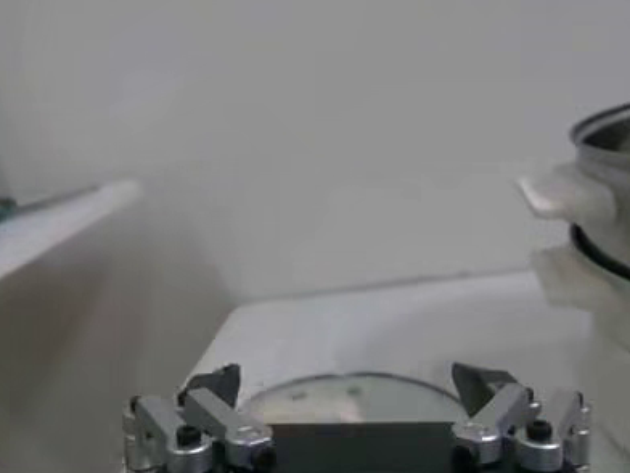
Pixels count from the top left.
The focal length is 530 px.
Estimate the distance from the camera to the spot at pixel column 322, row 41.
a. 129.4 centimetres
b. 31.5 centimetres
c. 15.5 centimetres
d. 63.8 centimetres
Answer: d
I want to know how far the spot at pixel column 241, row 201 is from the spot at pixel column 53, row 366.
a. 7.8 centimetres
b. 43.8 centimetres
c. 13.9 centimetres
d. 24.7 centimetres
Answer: b
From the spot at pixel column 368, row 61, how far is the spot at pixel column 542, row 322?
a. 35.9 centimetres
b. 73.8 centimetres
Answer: a
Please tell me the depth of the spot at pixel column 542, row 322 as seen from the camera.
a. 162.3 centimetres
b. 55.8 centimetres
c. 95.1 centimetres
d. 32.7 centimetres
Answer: b
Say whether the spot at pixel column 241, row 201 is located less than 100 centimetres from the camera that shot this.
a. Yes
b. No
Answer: a
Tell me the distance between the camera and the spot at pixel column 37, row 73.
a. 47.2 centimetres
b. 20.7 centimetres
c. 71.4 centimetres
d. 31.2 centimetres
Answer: c
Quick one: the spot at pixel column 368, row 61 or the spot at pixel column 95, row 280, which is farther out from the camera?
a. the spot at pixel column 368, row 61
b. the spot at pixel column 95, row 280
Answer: b
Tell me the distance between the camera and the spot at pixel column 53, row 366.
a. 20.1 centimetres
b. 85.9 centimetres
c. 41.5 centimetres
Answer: b
